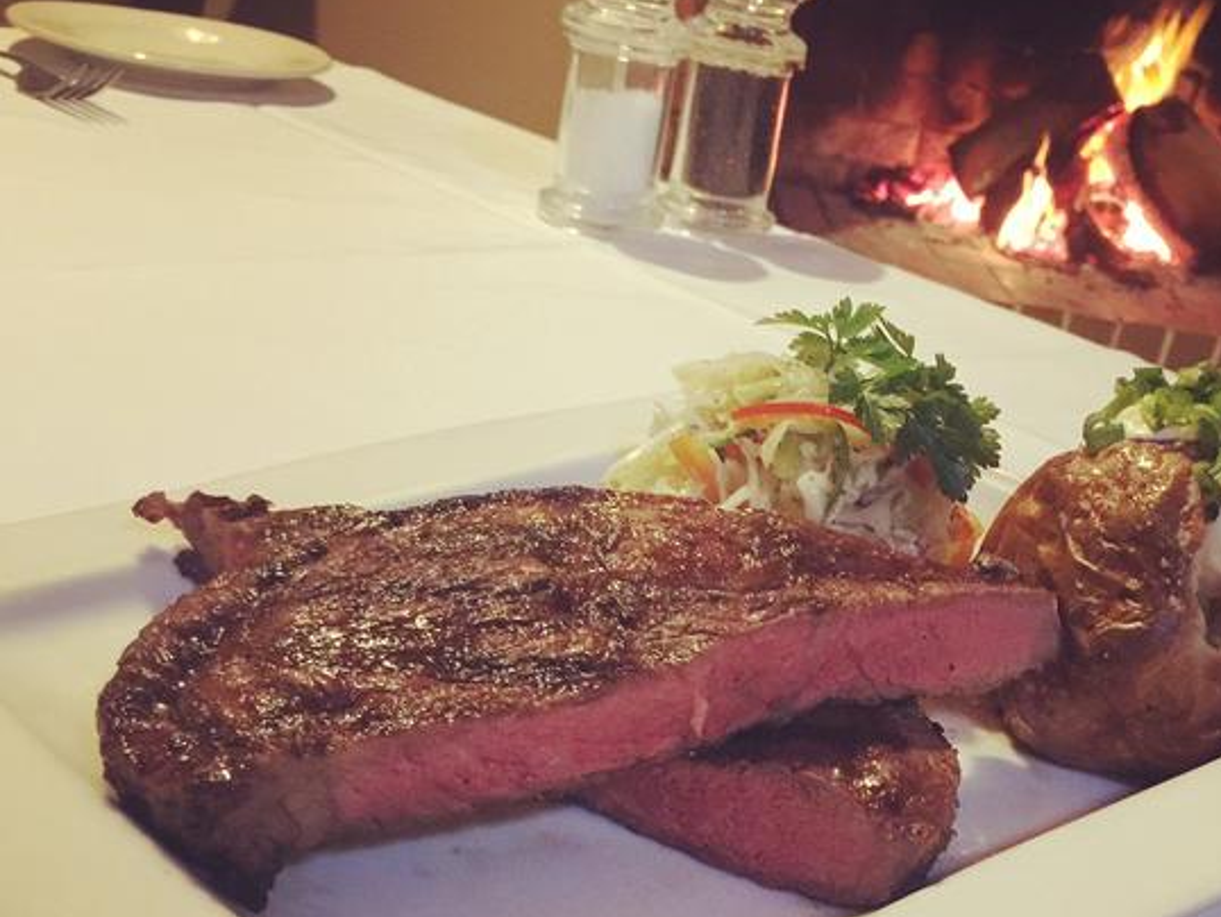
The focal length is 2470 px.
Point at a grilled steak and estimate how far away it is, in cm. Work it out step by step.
Position in the image: (514, 666)
Opposite edges: (105, 734), (1038, 591)
Apparent size = √((1038 - 105)² + (734 - 591)²) = 944 px
Physical size ≈ 17.1 cm
Depth = focal length × physical size / apparent size = 2470 × 17.1 / 944 = 44.7 cm
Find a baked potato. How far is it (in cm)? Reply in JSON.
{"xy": [1160, 618], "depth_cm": 51.0}
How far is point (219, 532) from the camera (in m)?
0.483
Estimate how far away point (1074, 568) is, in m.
0.521
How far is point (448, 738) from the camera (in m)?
0.433
